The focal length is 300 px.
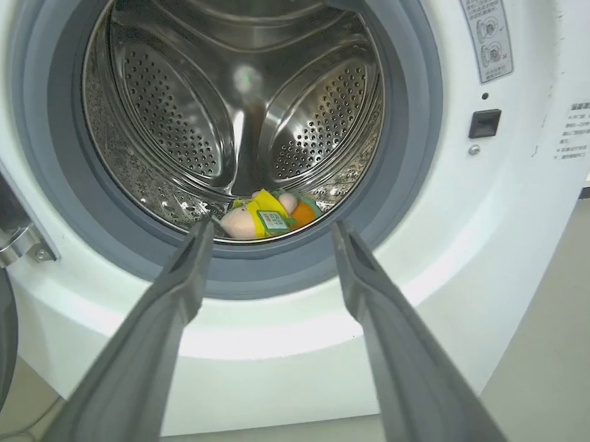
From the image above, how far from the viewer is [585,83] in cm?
21.7

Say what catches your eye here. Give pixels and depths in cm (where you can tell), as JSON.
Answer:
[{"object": "steel drum", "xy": [177, 122], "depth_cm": 58.9}, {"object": "grey rubber ring", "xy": [61, 202]}, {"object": "plush toy", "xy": [265, 214], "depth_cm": 46.0}]

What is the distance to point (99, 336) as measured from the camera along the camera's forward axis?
32.9 cm

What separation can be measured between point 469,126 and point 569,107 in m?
0.068

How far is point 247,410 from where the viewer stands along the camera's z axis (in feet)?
1.482

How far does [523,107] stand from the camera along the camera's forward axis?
0.781ft

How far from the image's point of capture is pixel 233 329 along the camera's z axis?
0.372 metres

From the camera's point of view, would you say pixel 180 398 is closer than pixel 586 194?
Yes

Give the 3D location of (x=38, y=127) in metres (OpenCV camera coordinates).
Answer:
(-0.198, -0.072, 0.217)

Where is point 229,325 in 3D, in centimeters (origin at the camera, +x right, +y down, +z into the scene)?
(-8.0, 12.7, 36.7)

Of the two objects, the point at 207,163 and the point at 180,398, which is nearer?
the point at 180,398

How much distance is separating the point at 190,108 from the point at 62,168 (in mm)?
384

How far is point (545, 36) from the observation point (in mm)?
203

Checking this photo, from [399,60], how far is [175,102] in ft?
1.591

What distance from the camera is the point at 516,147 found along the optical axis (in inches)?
10.04

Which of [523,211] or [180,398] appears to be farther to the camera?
[180,398]

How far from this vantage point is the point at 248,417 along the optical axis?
1.525 ft

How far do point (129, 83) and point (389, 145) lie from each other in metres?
0.513
